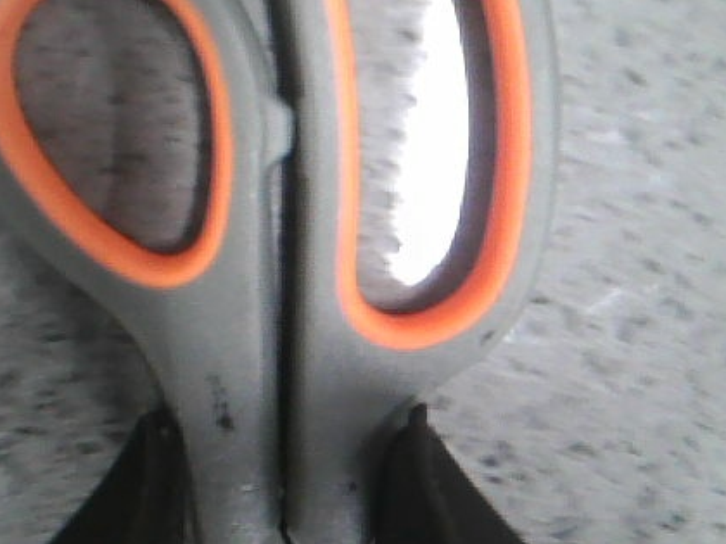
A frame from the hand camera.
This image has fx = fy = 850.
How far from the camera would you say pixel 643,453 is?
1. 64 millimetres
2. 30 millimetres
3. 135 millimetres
3. 135 millimetres

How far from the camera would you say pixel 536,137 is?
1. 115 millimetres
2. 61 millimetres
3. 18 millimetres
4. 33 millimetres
1. 115 millimetres

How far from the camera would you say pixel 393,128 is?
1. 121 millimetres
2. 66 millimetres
1. 121 millimetres

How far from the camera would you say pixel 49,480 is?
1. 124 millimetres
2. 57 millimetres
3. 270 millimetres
1. 124 millimetres

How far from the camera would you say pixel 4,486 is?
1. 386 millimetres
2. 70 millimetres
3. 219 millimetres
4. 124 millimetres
4. 124 millimetres

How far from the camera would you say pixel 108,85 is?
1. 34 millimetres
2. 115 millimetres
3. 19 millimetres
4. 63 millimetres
2. 115 millimetres

